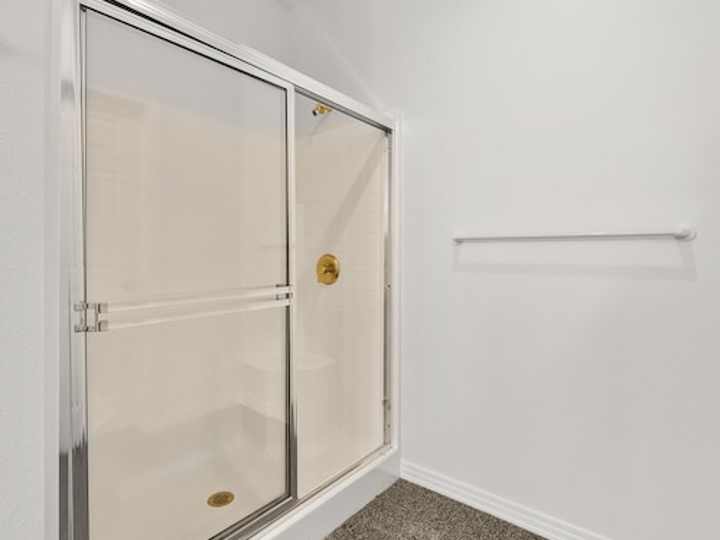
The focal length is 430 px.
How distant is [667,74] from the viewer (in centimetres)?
132

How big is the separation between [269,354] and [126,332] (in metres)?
0.48

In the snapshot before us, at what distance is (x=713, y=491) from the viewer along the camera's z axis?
1.28 meters

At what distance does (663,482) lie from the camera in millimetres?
1355

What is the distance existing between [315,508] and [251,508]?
22 centimetres

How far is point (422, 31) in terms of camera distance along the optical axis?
1.82m

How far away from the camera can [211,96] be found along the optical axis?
1.23m

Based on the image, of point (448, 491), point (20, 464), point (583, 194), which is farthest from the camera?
point (448, 491)

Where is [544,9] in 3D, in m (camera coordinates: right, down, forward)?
(0.65, -0.92, 1.53)

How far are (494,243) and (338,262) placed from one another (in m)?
0.63

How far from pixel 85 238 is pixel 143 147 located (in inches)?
11.9

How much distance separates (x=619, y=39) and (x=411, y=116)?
0.77 metres

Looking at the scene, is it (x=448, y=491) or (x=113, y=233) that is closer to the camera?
(x=113, y=233)

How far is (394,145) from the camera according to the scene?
1880mm

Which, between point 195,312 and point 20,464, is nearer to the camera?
point 20,464

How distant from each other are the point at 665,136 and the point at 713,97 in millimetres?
140

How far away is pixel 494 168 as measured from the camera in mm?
1645

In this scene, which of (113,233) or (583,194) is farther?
(583,194)

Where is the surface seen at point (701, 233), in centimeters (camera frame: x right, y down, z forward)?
(99, -11, 128)

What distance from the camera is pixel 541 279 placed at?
1557 millimetres

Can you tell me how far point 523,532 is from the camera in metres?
1.58

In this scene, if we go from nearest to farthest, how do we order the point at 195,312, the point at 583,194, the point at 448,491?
the point at 195,312
the point at 583,194
the point at 448,491

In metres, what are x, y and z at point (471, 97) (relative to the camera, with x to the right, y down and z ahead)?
(0.43, -0.68, 1.70)
